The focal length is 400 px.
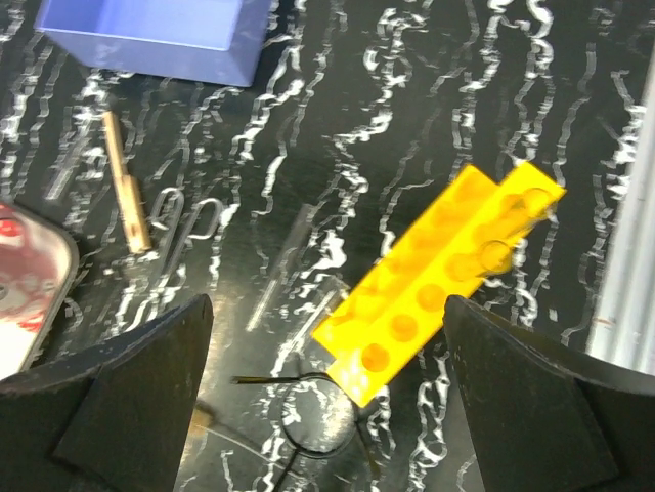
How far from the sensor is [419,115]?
1.398 ft

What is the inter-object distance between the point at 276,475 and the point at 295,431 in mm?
47

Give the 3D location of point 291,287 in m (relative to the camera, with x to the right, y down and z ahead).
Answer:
(-0.042, 0.039, 0.421)

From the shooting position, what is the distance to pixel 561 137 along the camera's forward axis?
1.314 feet

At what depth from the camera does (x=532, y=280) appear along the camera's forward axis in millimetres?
386

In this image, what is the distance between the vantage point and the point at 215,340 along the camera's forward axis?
42.5 centimetres

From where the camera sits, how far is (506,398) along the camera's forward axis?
9.6cm

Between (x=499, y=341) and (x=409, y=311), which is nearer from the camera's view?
(x=499, y=341)

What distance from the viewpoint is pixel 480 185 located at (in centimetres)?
39.1

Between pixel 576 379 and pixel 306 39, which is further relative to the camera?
pixel 306 39

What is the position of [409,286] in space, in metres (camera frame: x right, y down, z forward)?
(0.061, 0.028, 0.313)

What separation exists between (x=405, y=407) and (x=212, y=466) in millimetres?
207

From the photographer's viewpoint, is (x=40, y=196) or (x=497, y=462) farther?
(x=40, y=196)

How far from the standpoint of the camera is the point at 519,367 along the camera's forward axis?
0.09m

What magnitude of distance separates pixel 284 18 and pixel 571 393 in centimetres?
50.6

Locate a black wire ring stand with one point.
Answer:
(328, 415)

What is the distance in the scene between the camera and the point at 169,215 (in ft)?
1.48

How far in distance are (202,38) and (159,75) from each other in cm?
6.8
